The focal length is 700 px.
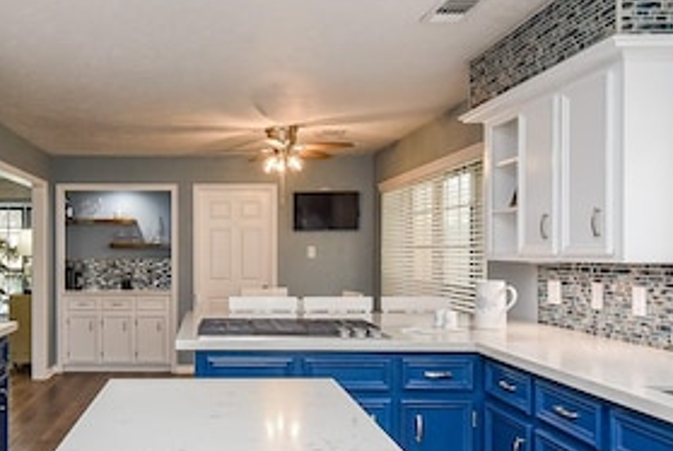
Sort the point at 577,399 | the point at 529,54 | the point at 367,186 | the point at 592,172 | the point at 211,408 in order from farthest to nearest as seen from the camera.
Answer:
1. the point at 367,186
2. the point at 529,54
3. the point at 592,172
4. the point at 577,399
5. the point at 211,408

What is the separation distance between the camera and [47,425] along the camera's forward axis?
511 centimetres

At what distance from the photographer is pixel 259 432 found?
1522 mm

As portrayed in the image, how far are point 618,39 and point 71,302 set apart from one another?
6483mm

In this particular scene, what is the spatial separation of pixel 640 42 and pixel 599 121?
0.33 m

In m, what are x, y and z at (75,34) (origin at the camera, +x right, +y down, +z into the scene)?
(-1.38, -1.00, 3.54)

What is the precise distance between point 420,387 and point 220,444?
7.02 feet

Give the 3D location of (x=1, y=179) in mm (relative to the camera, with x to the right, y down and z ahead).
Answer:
(-4359, -602, 8466)

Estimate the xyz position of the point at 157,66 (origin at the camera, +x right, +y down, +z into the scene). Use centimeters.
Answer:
(-112, -98, 423)

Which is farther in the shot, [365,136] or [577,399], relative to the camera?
[365,136]

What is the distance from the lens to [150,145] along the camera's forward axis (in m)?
7.18

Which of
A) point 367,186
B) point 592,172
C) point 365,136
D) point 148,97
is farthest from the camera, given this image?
point 367,186

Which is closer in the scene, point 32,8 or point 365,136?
point 32,8

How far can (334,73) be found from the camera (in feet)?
15.1

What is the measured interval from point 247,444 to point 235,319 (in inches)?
106

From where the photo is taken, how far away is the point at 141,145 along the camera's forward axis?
23.5ft

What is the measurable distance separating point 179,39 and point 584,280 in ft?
7.93

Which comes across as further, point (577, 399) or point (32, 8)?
point (32, 8)

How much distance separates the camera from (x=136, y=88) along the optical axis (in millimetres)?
4748

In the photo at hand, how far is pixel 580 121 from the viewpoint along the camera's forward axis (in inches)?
127

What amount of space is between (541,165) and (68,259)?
20.7 ft

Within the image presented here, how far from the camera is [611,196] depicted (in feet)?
9.91

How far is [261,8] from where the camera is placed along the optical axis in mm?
3353
